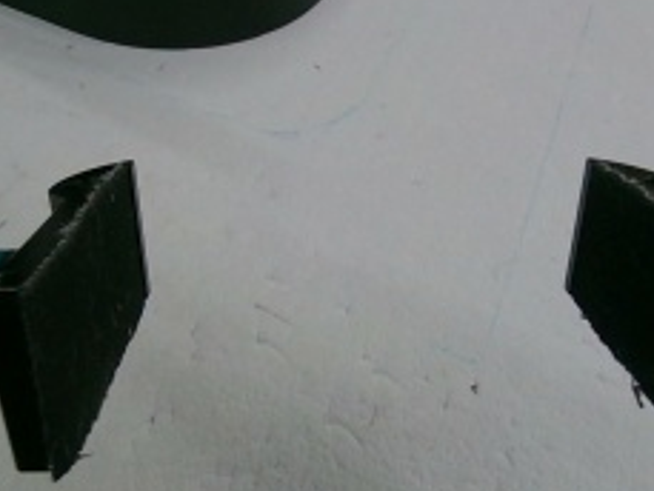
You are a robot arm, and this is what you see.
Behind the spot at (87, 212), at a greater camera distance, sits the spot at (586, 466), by 8 cm.
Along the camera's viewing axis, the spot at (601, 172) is 11 cm out.
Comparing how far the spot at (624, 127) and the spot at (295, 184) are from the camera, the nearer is the spot at (295, 184).
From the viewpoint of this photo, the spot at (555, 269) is 20 cm away.
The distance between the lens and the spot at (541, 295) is 20 cm.
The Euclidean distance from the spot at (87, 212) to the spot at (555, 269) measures 16 cm.
